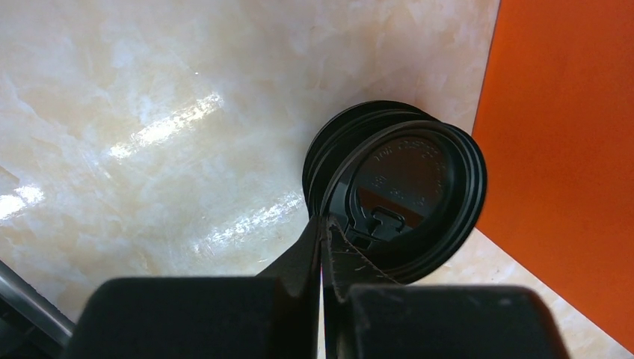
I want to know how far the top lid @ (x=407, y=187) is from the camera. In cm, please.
17.3 centimeters

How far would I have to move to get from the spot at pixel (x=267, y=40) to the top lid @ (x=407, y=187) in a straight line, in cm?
11.0 centimeters

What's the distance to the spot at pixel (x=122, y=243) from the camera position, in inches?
8.0 inches

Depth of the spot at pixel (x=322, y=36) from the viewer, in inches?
7.1 inches

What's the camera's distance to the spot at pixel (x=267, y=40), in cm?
17.5 centimeters

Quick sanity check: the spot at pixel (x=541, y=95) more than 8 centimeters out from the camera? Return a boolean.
true

